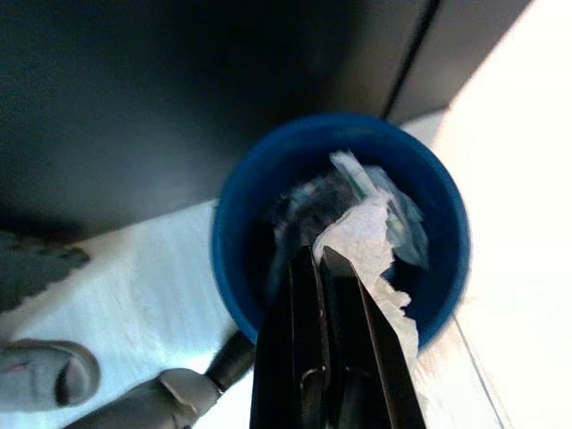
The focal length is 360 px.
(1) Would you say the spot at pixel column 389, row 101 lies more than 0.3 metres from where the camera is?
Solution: yep
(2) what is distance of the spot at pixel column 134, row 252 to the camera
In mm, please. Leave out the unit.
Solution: 644
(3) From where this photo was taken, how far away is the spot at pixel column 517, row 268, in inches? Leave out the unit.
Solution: 23.8
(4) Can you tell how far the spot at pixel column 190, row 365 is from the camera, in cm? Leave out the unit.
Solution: 60.8
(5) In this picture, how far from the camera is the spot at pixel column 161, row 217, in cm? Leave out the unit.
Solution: 66.3
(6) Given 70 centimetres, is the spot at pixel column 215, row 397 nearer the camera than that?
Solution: yep
